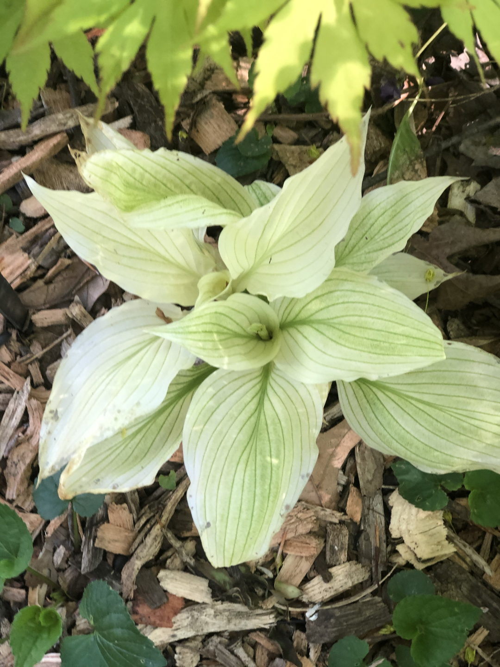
* **the white hosta leaf at (248, 458) width (real) (mm):** 62
* **the decaying wood piece at (210, 622) size along longest axis (mm):** 86
* **the decaying wood piece at (210, 622)_width (mm):** 17
* **further back: the white hosta leaf at (248, 458) or the decaying wood piece at (210, 622):** decaying wood piece
* **the dark green leaf at (59, 505) depth from viewpoint (mm):** 359
